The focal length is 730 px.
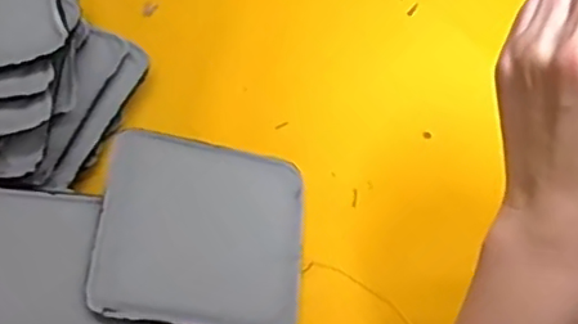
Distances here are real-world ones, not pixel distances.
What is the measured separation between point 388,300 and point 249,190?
11.6 cm

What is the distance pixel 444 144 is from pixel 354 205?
0.083 meters

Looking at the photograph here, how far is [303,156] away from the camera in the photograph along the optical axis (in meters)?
0.524

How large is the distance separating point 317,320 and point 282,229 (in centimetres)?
6.4

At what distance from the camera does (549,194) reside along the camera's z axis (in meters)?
0.283

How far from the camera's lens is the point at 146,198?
456mm

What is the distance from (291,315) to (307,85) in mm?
181

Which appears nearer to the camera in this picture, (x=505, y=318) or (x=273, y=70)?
(x=505, y=318)

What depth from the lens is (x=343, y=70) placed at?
561mm

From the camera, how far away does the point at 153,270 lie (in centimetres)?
44.1

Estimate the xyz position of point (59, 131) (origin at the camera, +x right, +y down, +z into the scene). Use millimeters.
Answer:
(-149, -20, 491)

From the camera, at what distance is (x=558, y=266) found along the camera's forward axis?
0.280m

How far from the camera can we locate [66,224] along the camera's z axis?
44.8cm

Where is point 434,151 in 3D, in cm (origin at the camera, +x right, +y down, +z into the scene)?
(10.5, -0.8, 52.5)

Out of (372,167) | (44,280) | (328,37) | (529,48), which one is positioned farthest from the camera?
(328,37)

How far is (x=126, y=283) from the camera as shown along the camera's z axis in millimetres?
431

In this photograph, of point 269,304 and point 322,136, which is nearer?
point 269,304

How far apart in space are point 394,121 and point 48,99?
0.782 feet

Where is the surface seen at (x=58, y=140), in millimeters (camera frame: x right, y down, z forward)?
(-150, -14, 489)

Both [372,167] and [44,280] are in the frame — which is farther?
[372,167]

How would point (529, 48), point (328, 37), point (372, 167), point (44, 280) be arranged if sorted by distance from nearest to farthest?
point (529, 48) < point (44, 280) < point (372, 167) < point (328, 37)

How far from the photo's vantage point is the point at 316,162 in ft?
1.709

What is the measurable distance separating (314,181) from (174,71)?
13.8 centimetres
